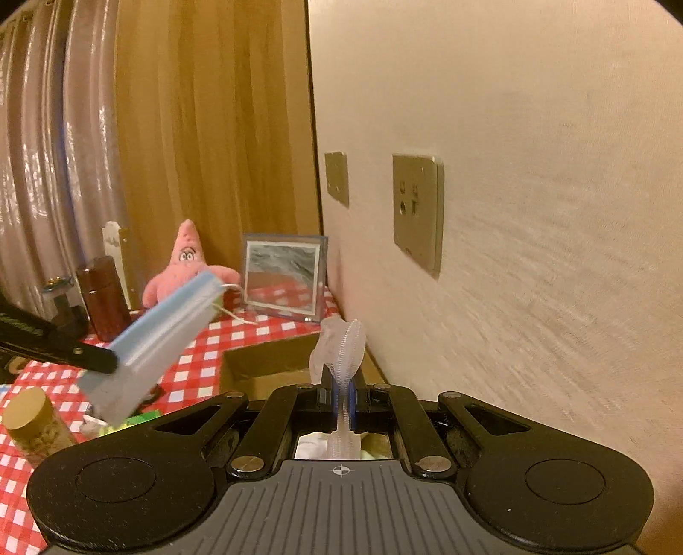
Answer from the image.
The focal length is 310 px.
depth at the surface at x=409, y=54 ... 19.1 cm
the surface at x=550, y=119 depth estimate ... 9.5 cm
farther from viewpoint the surface at x=208, y=350 vs the surface at x=498, y=107 ... The surface at x=208, y=350
the surface at x=258, y=135 distance from viewpoint ... 67.4 cm
the surface at x=296, y=403/the surface at x=571, y=372 farther from lens ... The surface at x=571, y=372
Euclidean the surface at x=208, y=350–the surface at x=498, y=107 ... 61.2 cm
